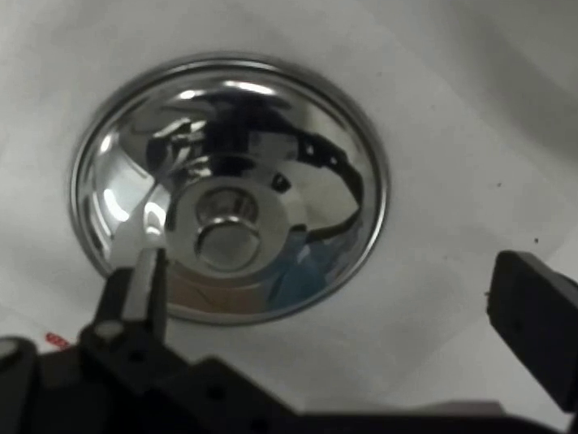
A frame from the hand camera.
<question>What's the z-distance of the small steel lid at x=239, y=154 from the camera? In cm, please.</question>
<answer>It's about 16.2 centimetres away.</answer>
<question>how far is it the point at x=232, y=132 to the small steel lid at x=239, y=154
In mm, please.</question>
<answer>About 7 millimetres, straight-line.</answer>
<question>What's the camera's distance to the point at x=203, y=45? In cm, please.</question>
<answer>That's 15.2 centimetres.</answer>
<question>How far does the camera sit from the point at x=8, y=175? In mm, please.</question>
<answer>The camera is 169 millimetres from the point at x=8, y=175.</answer>
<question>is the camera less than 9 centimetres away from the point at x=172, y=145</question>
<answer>No.</answer>
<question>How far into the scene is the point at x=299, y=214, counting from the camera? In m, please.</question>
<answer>Roughly 0.171 metres.</answer>
